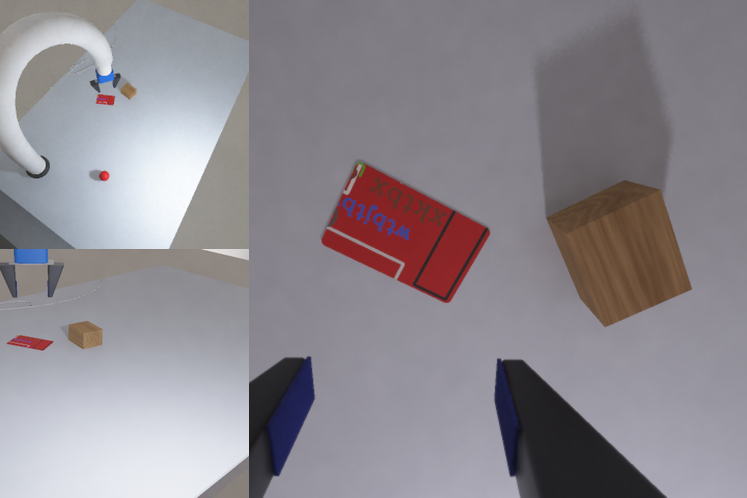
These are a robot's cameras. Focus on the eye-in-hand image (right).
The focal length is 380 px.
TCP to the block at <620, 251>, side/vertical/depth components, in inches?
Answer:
right by 4.1 inches; up by 0.8 inches; forward by 2.9 inches
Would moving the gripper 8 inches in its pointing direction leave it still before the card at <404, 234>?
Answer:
no
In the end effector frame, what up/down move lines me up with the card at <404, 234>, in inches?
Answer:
up by 0.8 inches
